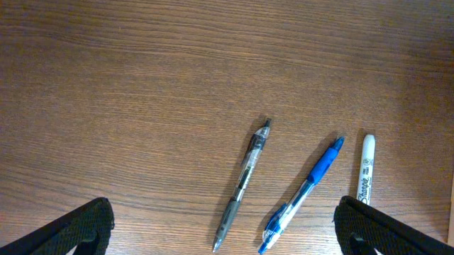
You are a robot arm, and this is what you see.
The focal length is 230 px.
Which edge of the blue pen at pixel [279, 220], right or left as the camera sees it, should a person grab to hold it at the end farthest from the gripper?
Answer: Right.
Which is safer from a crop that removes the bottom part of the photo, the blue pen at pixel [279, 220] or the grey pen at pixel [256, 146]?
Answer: The grey pen.
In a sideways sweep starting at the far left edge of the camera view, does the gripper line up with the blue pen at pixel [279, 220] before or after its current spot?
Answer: After.
